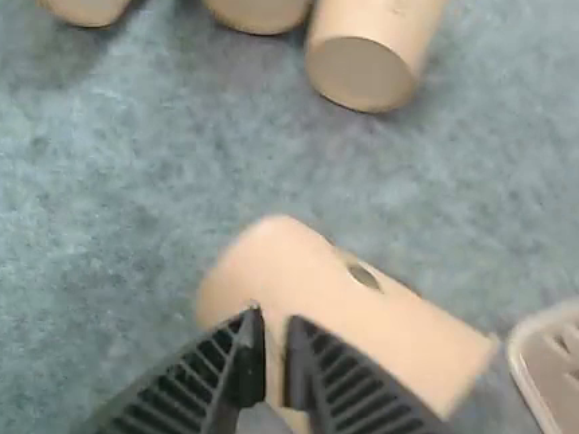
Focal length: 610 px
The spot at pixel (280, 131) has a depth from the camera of 29.7 cm.
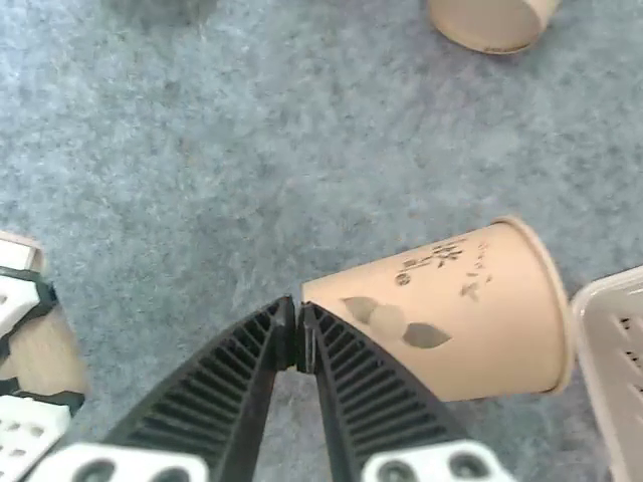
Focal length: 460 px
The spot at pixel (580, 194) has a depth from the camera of 23.7 cm.
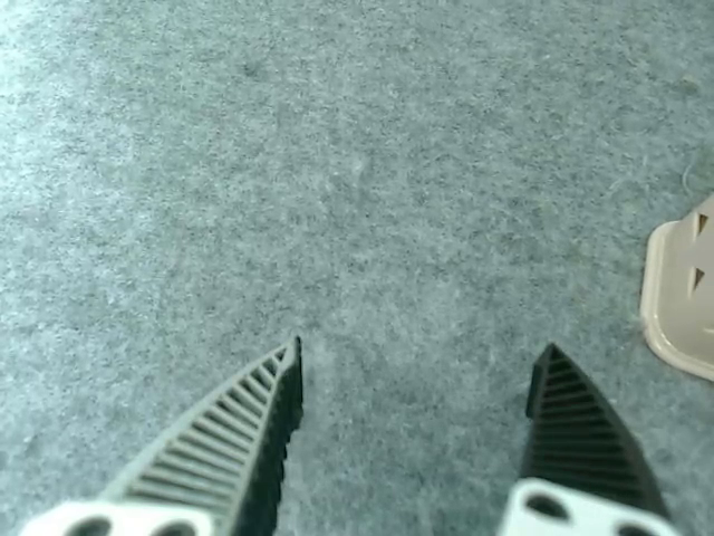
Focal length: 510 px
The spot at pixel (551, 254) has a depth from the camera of 19.5 cm.
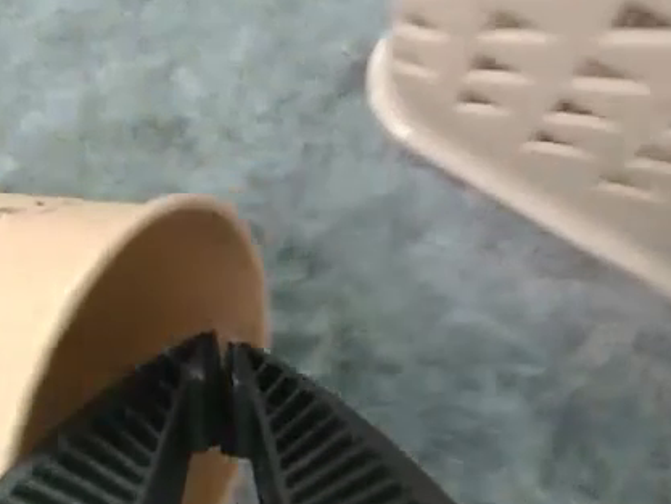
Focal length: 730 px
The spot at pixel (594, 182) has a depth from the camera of 14.9 cm.
